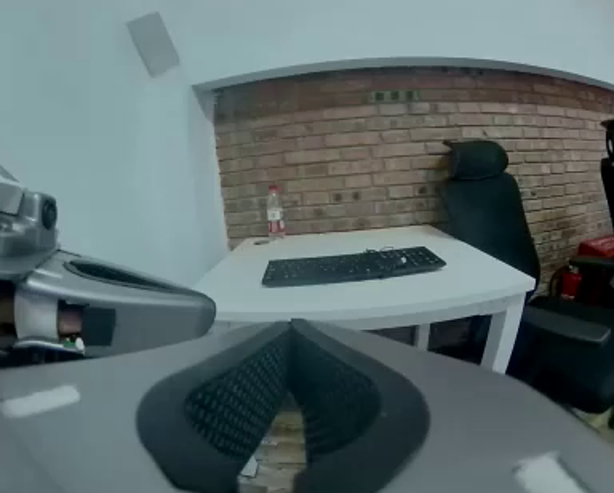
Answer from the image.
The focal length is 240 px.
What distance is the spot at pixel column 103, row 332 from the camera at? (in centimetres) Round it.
Estimated at 8 centimeters.
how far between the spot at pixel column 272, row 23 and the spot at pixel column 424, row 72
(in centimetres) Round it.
Around 67 centimeters, point to point.
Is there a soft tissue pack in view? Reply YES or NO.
NO
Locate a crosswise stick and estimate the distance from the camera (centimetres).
I'd need a view that shows the crosswise stick, and this one doesn't.
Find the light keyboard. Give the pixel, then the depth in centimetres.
The camera can't see the light keyboard from here.
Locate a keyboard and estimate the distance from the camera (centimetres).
column 354, row 266, 59 centimeters
